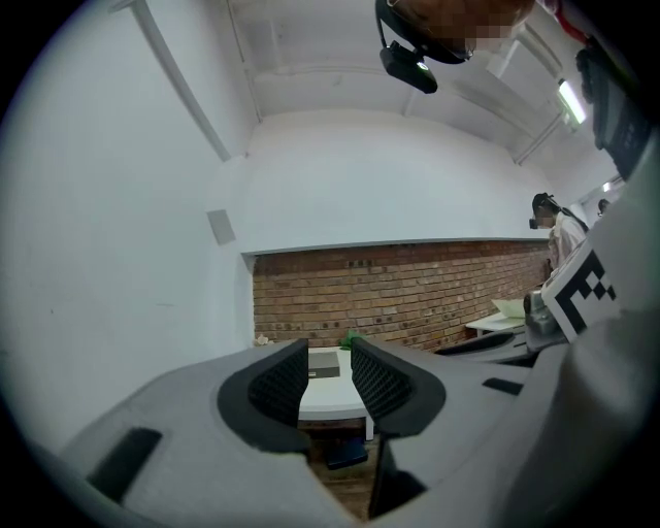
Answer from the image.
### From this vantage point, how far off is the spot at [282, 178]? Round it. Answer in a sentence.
In camera coordinates, the spot at [282, 178] has a depth of 43 inches.

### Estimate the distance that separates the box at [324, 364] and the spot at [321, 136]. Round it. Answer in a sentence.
The actual distance between the box at [324, 364] and the spot at [321, 136] is close to 69 inches.

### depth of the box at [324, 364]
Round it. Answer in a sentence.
As far as I can tell, the box at [324, 364] is 23 inches from the camera.

